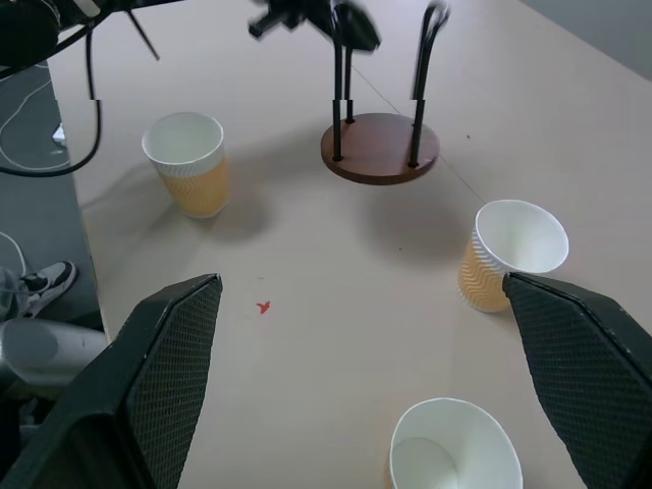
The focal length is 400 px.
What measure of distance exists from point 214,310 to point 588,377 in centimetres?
7.9

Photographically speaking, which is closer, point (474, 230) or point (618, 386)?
point (618, 386)

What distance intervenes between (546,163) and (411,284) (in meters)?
0.253

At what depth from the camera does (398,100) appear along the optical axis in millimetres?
538

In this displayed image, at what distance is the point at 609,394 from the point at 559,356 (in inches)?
0.56

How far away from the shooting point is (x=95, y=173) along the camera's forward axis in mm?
440

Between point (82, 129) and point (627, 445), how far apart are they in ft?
1.834

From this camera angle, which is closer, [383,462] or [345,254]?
[383,462]

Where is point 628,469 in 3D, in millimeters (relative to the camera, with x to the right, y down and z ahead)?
(47, 35, 63)

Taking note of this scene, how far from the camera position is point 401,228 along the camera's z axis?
0.415 meters

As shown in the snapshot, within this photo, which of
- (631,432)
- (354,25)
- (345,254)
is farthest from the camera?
(345,254)

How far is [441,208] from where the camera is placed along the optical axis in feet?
1.422

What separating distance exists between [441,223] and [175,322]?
0.380 meters

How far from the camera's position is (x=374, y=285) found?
14.80 inches

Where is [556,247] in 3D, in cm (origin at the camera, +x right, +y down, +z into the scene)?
(18.1, 0.1, 31.4)

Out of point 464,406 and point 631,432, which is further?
point 464,406

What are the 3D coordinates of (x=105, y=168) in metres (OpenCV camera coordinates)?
(-0.242, -0.086, 0.445)

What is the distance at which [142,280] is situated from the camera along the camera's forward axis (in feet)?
1.206

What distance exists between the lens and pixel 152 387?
6.4cm

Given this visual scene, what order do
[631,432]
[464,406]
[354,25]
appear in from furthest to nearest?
[354,25], [464,406], [631,432]

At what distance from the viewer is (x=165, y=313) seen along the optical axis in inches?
2.92

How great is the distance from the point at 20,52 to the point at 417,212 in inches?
14.34

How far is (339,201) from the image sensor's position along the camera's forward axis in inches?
17.00
